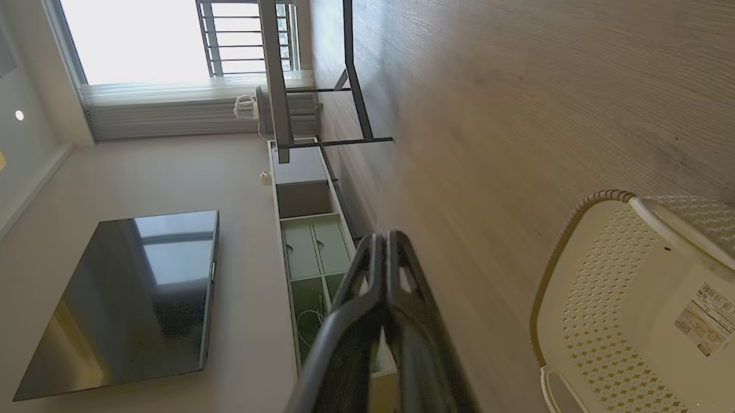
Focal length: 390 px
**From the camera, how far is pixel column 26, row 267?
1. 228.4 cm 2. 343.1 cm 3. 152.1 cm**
1.

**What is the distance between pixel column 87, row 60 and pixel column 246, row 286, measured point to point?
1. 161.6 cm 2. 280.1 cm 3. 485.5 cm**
2.

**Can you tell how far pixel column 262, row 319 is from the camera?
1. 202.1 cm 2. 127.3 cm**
1.

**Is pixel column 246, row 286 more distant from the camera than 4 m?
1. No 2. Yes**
1.

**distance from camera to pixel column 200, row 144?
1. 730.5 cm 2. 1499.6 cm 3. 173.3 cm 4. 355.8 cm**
4.

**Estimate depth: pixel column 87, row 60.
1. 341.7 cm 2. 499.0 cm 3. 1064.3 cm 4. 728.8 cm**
1.

